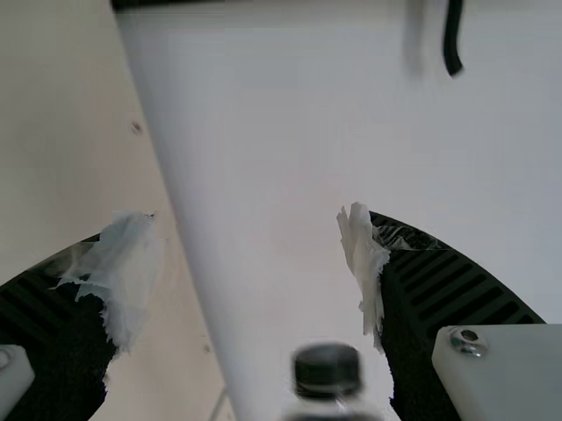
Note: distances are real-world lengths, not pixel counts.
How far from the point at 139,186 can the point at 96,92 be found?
4.80 inches

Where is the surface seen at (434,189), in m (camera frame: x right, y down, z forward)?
(0.191, -0.019, 0.426)

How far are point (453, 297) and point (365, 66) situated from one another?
0.322m

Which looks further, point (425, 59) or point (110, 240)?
point (425, 59)

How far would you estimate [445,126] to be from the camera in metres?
0.377

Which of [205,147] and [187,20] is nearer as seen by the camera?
[187,20]

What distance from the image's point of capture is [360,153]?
1.350 ft

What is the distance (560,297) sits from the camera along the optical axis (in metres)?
0.509

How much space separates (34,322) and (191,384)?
657 mm

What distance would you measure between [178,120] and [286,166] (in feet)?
0.489

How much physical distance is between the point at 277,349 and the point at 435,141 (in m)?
0.497

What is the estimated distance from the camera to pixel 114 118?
0.371 m

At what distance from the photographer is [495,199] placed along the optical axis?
0.432m

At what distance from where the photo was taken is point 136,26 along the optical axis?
0.376 m

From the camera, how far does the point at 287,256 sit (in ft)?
1.762

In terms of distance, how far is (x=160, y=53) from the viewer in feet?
1.274

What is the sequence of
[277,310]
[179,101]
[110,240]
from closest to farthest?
1. [110,240]
2. [179,101]
3. [277,310]

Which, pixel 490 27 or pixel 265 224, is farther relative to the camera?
pixel 265 224

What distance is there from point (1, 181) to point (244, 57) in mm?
253

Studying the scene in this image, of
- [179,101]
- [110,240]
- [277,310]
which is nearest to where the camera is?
[110,240]

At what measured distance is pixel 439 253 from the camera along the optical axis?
9.2cm

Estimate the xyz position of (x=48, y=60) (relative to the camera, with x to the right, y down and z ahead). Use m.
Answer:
(-0.201, -0.125, 0.293)

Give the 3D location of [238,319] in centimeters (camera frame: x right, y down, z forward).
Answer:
(-8.2, 21.9, 65.4)
